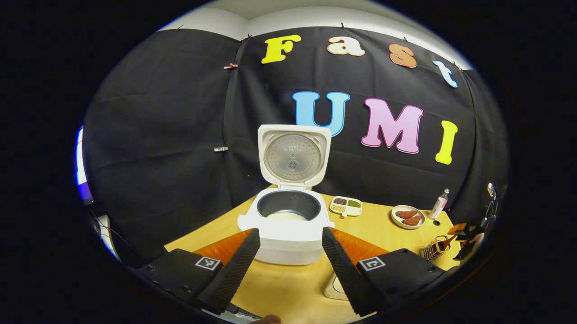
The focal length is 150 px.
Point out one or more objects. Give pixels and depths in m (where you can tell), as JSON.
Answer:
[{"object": "plate", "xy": [408, 217]}, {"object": "white rice cooker", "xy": [287, 225], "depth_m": 0.285}, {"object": "wire chopstick holder", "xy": [433, 248]}, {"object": "bottle", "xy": [438, 205]}, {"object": "desk", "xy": [289, 288]}]

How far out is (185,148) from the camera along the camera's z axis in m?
0.70

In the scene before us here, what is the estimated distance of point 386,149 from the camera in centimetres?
65.1

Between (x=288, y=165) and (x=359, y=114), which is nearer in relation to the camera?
(x=288, y=165)

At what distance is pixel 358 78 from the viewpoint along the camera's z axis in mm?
594

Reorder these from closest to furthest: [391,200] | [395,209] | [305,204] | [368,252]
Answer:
[368,252], [305,204], [395,209], [391,200]

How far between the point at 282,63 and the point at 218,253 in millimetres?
1048

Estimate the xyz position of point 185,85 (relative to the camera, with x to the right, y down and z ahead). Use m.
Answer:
(-0.624, -0.539, 0.562)

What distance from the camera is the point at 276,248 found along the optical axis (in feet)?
0.86

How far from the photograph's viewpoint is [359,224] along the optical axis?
1.685 feet

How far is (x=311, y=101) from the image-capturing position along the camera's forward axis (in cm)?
74.2

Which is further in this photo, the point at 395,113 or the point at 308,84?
the point at 308,84

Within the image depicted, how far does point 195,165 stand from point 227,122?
40.1cm

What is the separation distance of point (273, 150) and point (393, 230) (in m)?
0.63

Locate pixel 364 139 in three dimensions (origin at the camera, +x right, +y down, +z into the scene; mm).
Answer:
(399, -155, 688)

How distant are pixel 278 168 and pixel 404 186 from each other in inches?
28.99

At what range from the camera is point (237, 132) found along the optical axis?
94.1 centimetres

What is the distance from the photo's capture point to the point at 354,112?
0.67 meters
